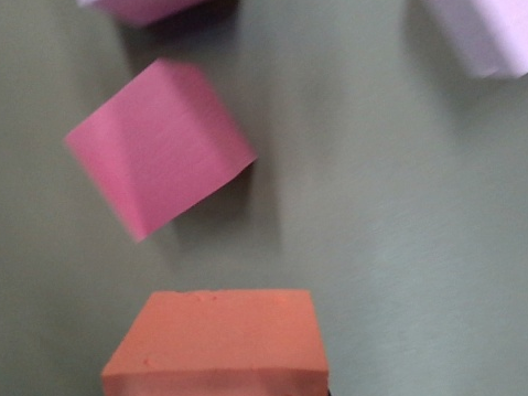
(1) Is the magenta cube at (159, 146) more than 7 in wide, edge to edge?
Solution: no
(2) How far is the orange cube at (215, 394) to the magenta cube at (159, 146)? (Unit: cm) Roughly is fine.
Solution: Estimated: 12 cm.
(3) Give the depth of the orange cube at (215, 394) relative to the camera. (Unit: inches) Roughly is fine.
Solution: Looks like 4 in.
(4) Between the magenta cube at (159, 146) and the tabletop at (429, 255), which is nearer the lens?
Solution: The magenta cube is closest.
